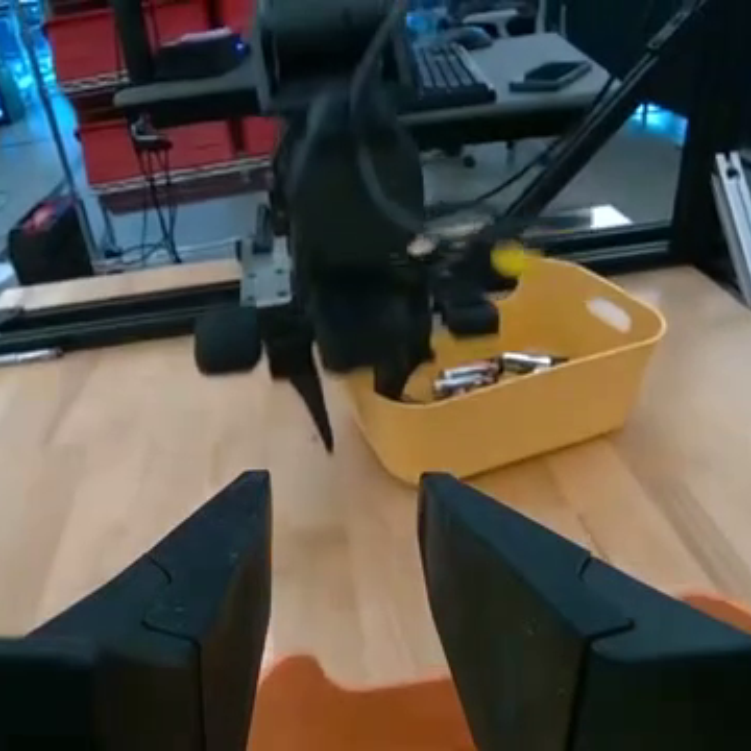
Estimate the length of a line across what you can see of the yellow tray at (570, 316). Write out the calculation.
Physical size ≈ 20.8 cm
Edge pixels: (386, 466), (637, 301)
Size in pixels = √((637 − 386)² + (466 − 301)²) = 300 px
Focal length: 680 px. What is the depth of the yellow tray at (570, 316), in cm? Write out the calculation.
Depth = focal length × physical size / size in pixels = 680 × 20.8 / 300 = 47.1 cm
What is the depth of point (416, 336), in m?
0.385
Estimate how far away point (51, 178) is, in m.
3.854
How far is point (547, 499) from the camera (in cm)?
42.3
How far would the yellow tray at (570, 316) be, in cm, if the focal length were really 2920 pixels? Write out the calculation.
Depth = focal length × physical size / size in pixels = 2920 × 20.8 / 300 = 202.5 cm
